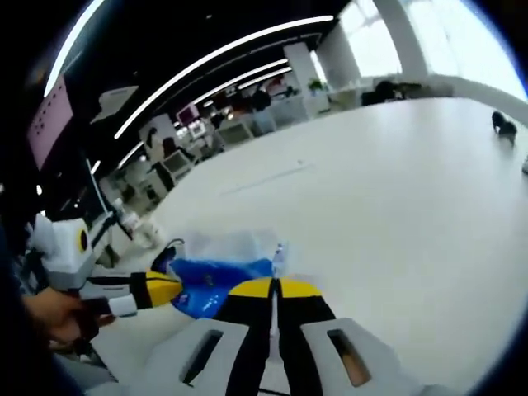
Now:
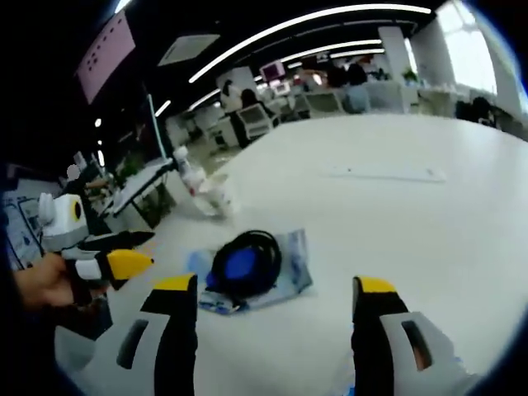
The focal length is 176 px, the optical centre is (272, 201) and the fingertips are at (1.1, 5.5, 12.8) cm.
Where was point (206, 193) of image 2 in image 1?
[140, 228]
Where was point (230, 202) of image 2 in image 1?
[157, 231]
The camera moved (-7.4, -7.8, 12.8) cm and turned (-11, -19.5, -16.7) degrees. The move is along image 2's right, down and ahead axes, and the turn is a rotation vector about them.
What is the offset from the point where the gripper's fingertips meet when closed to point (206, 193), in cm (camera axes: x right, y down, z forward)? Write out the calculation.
In image 1: (140, 228)
Lens distortion: too large to triangulate
Depth ~ 33.9 cm
Right of the camera ~ -13.4 cm
Down from the camera ~ -1.6 cm
Offset = (right, down, depth) - fingertips = (-13.4, -1.6, 33.9) - (1.1, 5.5, 12.8) = (-14.5, -7.1, 21.1) cm
Between the fingers? no
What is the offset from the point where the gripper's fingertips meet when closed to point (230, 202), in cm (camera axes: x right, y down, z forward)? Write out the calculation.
In image 1: (157, 231)
Lens distortion: significant, but it mostly cancels in the depth
With the camera's turn undone = (157, 231) rotated by (11, 19.5, 16.7) degrees = (230, 174)
Parallax in y = 174 - 202 = -28 px
Pixels from centre = 174 - 201 = -27 px
Depth = (focal length * move down - pixels from centre * move ahead) / parallax = (176 * (-7.8) - (-27) * 12.8) / (-28) = (-1372.8 - (-345.6)) / (-28) = -1027.2 / (-28) = 36.7 cm
Right of the camera = (x - centre x) * depth / focal length = (230 - 272) * 36.7 / 176 = -8.8 cm
Down from the camera = (y - centre y) * depth / focal length = (202 - 201) * 36.7 / 176 = 0.2 cm
Offset = (right, down, depth) - fingertips = (-8.8, 0.2, 36.7) - (1.1, 5.5, 12.8) = (-9.9, -5.3, 23.9) cm
Between the fingers? no
